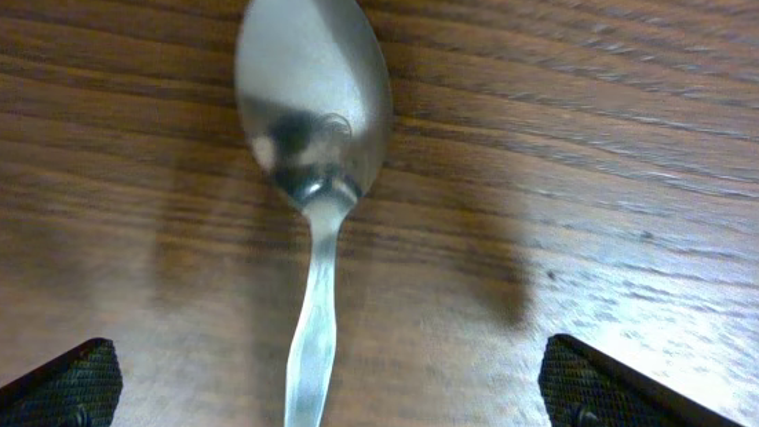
Prompt: Would the jaws have to travel up or down in the wrist-cam image to be aimed directly at the spoon at pixel (314,103)? Tell me briefly.
Response: Looks like up.

